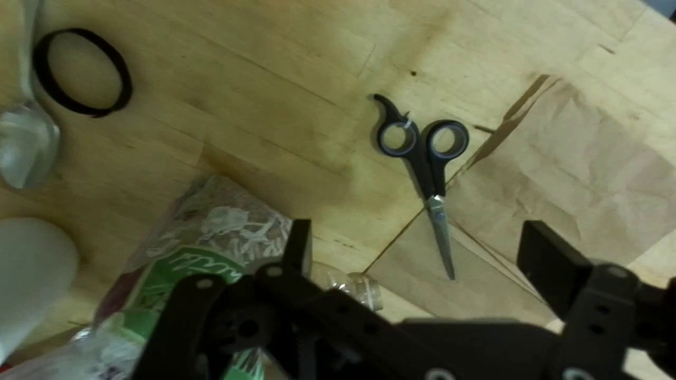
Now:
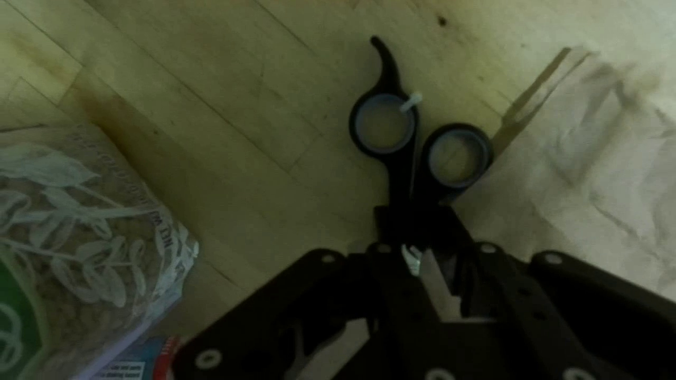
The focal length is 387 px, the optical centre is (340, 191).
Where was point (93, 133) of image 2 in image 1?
[228, 183]
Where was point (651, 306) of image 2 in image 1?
on the gripper
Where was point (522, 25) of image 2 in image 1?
[463, 65]
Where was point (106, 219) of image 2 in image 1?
[264, 235]
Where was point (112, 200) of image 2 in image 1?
[260, 223]
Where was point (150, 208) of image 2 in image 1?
[273, 217]
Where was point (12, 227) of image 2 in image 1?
[243, 256]
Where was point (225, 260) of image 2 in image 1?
[314, 229]
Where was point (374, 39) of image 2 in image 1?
[375, 95]
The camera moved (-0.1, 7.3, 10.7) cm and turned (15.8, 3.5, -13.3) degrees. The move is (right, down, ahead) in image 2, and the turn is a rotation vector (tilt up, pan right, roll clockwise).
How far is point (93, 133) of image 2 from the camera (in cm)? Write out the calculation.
Match in image 1: (228, 183)
Lens distortion: small
Corrected for the turn = (228, 183) rotated by (-15.8, -3.5, 13.3) degrees = (191, 262)
Parallax in y = 262 - 133 = 129 px
Pixels from centre = 262 - 191 = 71 px
Depth = (focal length * move down - pixels from centre * move ahead) / parallax = (387 * 7.3 - 71 * 10.7) / 129 = (2825.1 - 759.7) / 129 = 2065.4 / 129 = 16.0 cm
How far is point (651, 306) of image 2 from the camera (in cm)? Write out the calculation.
Match in image 1: it moves with the camera, so can't triangulate
Depth: about 9.8 cm
